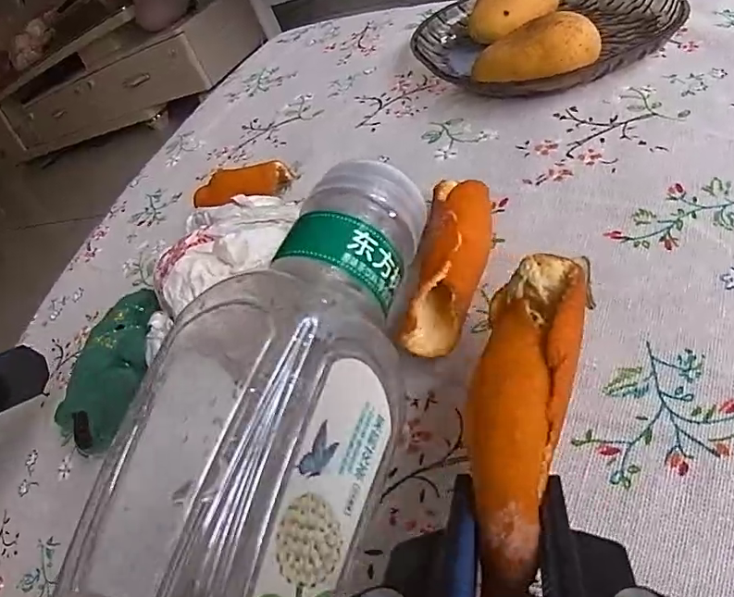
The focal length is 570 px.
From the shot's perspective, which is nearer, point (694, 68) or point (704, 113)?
point (704, 113)

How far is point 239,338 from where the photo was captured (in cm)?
13.1

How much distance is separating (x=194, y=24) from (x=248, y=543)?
1.57m

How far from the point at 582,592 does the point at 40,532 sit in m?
0.22

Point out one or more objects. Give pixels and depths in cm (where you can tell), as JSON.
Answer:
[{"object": "clear plastic bottle", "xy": [251, 412]}, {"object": "long orange peel", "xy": [524, 403], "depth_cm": 11.3}]

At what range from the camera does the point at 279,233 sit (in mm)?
197

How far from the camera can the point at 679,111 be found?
0.685ft

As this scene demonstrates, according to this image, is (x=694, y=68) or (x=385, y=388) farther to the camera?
(x=694, y=68)

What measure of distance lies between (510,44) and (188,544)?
0.24m

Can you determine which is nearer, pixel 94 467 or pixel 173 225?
pixel 94 467

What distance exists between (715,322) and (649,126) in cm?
10.7

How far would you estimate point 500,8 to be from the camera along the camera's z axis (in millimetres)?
281

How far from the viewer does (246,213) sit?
20.7 cm

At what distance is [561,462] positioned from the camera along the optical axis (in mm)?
135

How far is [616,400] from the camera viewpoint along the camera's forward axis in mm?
139

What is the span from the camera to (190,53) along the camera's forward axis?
1.40 metres

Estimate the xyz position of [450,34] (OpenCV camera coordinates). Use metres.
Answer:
(0.042, -0.159, 0.314)

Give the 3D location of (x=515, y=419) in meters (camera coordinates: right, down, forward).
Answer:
(0.030, 0.025, 0.111)
